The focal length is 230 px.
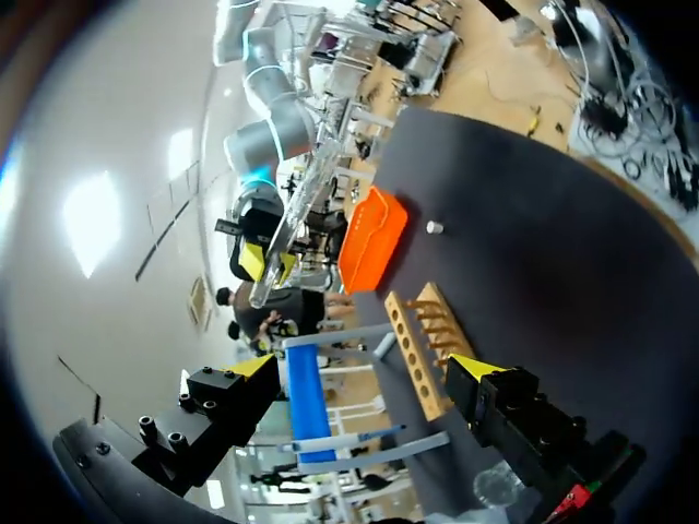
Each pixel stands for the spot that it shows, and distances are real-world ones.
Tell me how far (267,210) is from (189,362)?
4.152 meters

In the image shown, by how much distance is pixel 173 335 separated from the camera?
7.970 ft

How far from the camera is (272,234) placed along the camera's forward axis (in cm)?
29.5

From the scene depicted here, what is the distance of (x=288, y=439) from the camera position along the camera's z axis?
4.399 meters

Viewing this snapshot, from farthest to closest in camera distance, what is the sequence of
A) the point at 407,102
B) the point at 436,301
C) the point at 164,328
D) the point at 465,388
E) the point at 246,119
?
the point at 246,119
the point at 164,328
the point at 407,102
the point at 436,301
the point at 465,388

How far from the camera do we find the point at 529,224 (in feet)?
0.817

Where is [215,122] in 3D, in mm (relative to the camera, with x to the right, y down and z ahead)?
(-2438, -2541, 2711)

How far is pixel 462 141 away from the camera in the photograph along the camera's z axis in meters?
0.368

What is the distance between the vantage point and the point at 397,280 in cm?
58.2

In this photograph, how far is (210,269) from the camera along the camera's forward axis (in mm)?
4076

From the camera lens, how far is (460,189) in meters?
0.382

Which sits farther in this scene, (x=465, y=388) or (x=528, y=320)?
(x=528, y=320)

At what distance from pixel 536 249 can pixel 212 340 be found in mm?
5759

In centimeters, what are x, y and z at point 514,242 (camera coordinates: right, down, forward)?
(21.8, -4.3, 27.4)

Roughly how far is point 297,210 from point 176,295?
11.870 feet

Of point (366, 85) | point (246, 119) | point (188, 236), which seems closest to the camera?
point (188, 236)

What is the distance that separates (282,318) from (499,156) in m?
2.315

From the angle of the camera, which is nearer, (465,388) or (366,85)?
(465,388)

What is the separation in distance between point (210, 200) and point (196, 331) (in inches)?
97.69

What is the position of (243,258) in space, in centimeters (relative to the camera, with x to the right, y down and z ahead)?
(-12.8, -1.7, 22.9)

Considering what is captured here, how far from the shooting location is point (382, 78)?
8.574ft

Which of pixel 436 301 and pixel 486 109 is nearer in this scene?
pixel 436 301

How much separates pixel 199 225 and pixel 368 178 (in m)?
3.391
